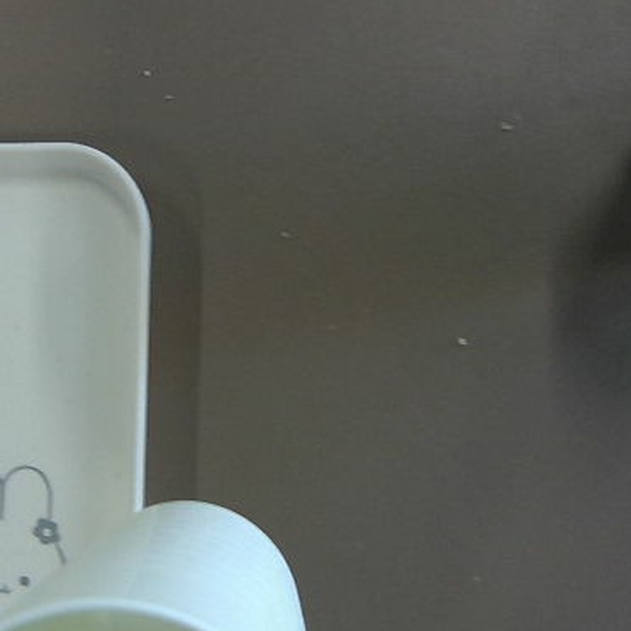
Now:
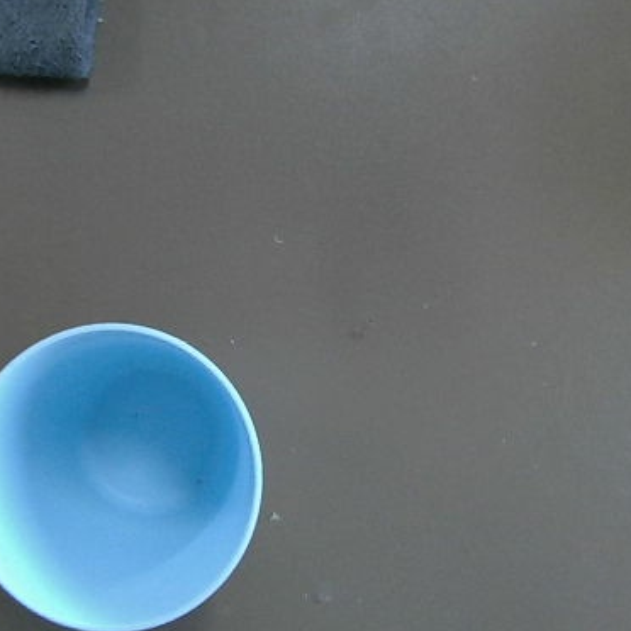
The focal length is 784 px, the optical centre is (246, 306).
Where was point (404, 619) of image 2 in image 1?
out of view
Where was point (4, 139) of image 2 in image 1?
out of view
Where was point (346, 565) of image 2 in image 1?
out of view
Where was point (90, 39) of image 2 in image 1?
out of view
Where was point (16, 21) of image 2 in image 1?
out of view
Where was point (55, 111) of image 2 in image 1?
out of view
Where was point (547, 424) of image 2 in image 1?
out of view
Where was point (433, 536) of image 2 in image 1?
out of view
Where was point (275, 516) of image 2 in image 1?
out of view
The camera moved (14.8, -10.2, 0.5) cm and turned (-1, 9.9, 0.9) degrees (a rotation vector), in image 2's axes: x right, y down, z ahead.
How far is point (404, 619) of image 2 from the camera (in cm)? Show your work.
Same point in image 1: out of view, so can't triangulate
Estimated depth ≈ 27.6 cm
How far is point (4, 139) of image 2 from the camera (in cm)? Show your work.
Same point in image 1: out of view, so can't triangulate
Estimated depth ≈ 28.5 cm
